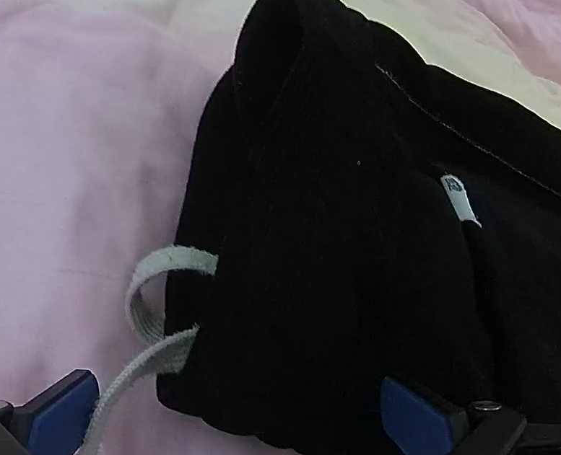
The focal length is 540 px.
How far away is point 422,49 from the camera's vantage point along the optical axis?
1.299ft

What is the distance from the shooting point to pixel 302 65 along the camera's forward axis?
0.174 meters

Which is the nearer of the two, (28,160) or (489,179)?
(28,160)

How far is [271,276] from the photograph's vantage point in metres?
0.158

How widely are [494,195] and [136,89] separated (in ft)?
0.605

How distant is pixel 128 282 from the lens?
180 mm

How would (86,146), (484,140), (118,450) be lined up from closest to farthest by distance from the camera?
(118,450) < (86,146) < (484,140)

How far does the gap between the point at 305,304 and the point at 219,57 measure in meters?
0.171

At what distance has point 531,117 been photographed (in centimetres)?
29.4

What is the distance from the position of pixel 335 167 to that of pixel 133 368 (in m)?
0.089

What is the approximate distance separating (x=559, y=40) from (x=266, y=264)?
1.770 feet

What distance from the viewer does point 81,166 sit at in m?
0.196

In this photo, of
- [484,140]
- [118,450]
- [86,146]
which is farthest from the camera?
[484,140]

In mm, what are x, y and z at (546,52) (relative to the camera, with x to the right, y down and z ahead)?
(288, -189, 507)

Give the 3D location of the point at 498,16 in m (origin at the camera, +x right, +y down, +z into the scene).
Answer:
(0.232, -0.221, 0.502)

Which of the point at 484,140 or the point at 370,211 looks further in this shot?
the point at 484,140

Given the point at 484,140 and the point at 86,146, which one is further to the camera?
the point at 484,140

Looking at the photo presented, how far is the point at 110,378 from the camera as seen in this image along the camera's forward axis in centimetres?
15.8

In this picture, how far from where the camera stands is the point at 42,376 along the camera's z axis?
0.483 feet

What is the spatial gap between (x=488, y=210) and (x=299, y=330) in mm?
133

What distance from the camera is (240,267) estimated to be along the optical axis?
15.9 cm

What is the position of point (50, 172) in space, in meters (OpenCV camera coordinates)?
(-0.086, -0.021, 0.188)

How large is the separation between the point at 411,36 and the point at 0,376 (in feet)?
1.244
